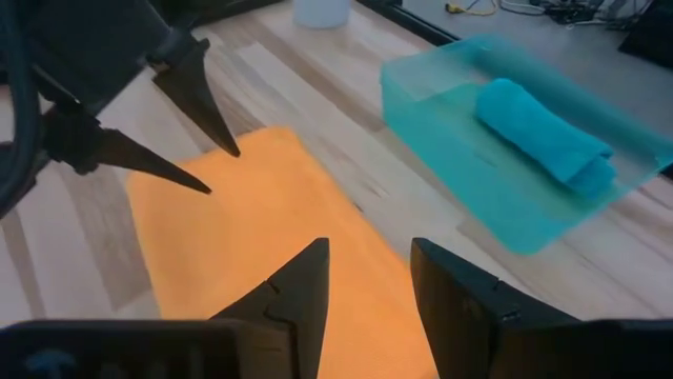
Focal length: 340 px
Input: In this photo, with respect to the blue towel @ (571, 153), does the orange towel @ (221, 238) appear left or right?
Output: left
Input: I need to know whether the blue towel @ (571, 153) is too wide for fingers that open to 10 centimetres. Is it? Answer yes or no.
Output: no
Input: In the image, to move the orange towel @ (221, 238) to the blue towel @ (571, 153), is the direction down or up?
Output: up
